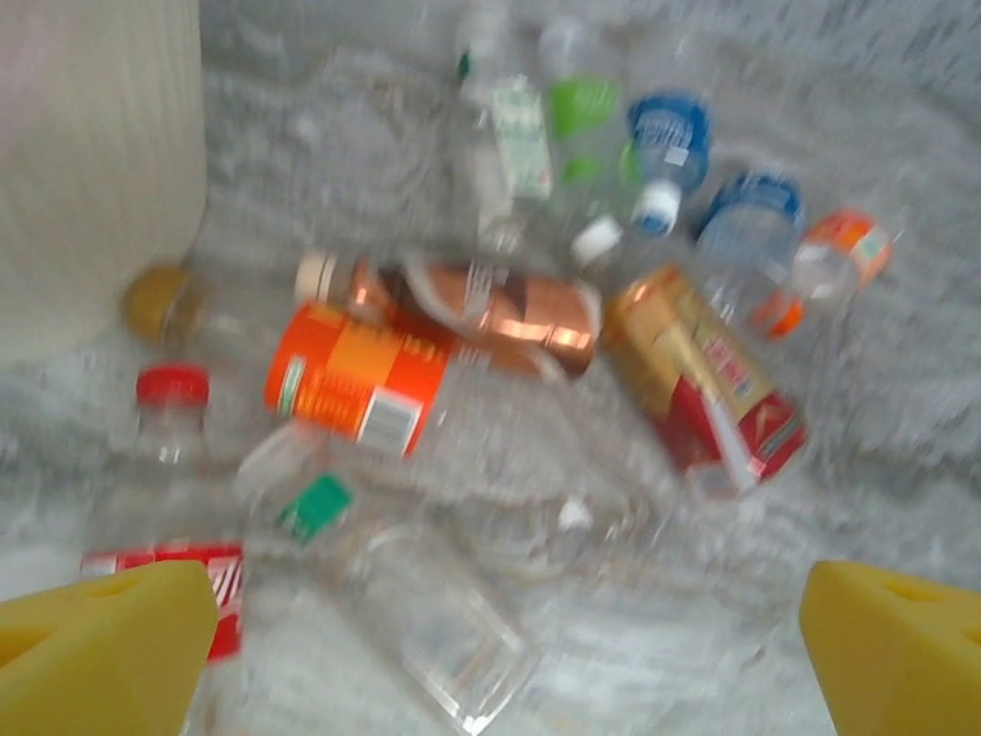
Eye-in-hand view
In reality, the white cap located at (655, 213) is 30 mm wide.
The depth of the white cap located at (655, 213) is 394 mm.
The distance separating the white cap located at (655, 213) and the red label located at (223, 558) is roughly 318 mm.
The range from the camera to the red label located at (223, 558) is 249 mm.
